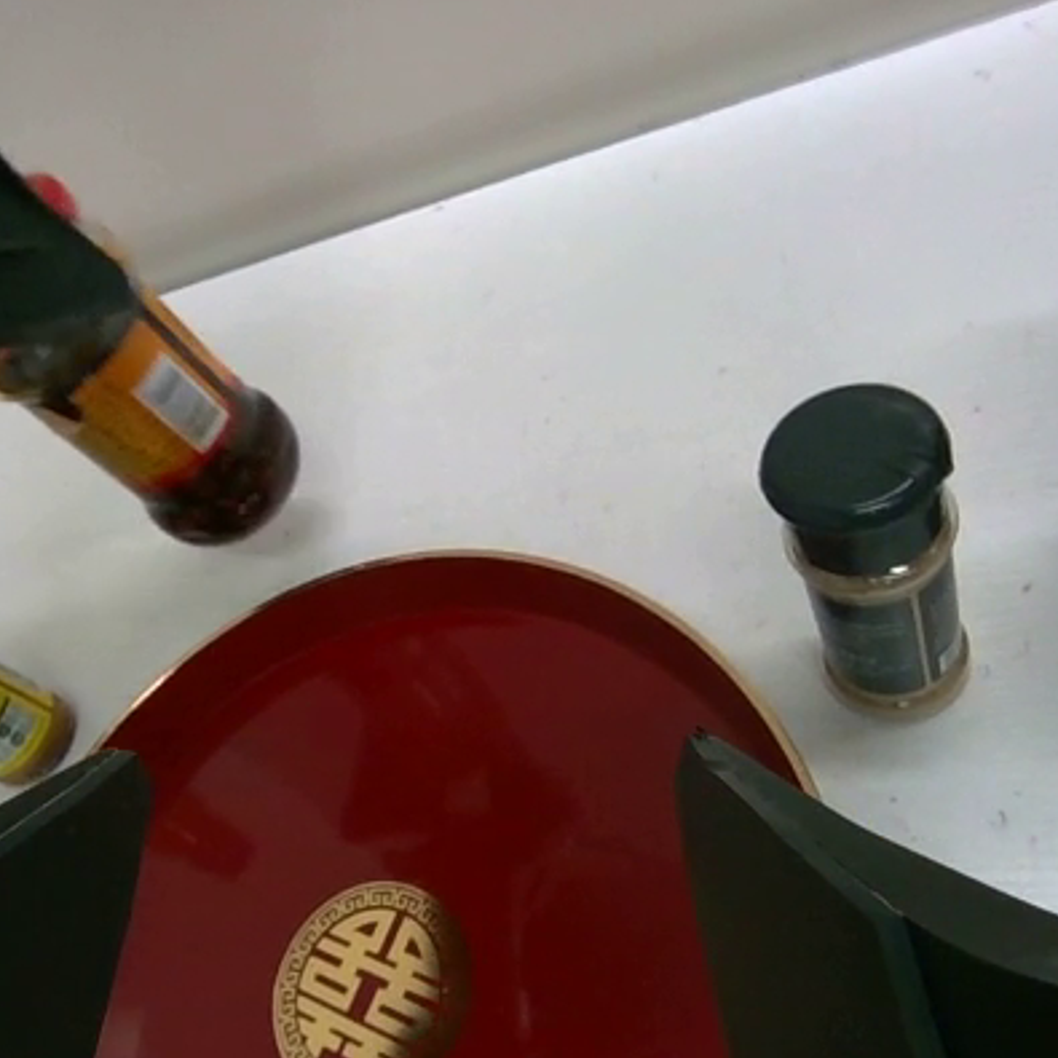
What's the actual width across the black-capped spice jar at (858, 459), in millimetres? 36
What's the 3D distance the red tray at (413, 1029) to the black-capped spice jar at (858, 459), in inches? 8.2
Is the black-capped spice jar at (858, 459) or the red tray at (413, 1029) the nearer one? black-capped spice jar
